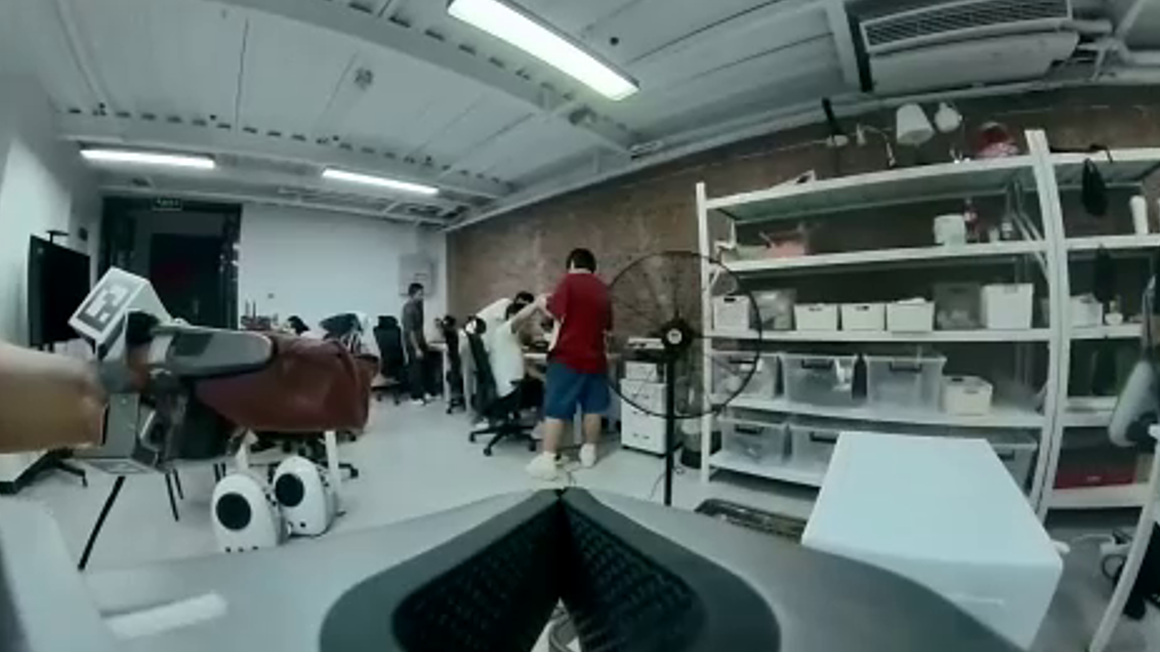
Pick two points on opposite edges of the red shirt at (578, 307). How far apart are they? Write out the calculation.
True size ≈ 66.3 cm
Edges: (578, 272), (578, 369)
Apparent size = 369 − 272 = 97 px
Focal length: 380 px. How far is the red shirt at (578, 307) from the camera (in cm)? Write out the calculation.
Distance = focal length × true size ÷ apparent size = 380 × 66.3 ÷ 97 = 259.7 cm
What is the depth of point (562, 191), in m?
4.105
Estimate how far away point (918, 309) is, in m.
1.492
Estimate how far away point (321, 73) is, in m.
2.171
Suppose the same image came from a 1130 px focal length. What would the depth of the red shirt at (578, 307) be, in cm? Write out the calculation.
Distance = focal length × true size ÷ apparent size = 1130 × 66.3 ÷ 97 = 772.4 cm
